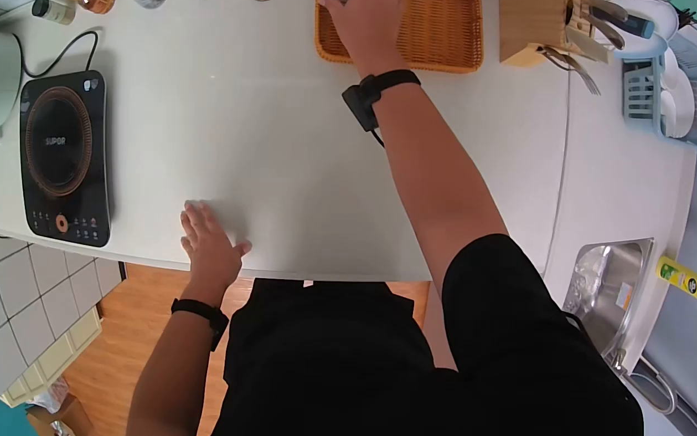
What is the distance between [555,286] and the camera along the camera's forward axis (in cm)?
73.0

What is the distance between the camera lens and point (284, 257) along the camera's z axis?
25.03 inches

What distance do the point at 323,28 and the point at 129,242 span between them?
0.57 metres

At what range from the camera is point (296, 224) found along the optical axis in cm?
61.1

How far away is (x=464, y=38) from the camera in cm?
54.2

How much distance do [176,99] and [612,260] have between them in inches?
56.30

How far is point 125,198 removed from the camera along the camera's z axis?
1.942 feet

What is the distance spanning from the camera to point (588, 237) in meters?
0.70

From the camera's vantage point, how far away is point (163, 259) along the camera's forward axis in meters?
0.60

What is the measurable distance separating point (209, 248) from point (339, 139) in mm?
289

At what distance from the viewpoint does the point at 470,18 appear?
0.53 metres

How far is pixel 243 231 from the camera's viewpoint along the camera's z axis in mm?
630

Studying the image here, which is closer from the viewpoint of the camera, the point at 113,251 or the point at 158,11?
the point at 158,11

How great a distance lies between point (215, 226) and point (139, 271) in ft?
4.66

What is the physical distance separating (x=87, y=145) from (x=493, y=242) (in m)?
0.69

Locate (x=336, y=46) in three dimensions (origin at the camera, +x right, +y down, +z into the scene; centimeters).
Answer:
(-2.0, -29.0, 52.6)

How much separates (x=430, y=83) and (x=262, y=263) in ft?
1.52

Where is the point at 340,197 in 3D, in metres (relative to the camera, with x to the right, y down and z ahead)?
(-0.015, -0.036, 0.589)

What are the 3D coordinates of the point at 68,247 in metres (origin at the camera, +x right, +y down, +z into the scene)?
(-0.642, 0.092, 0.587)
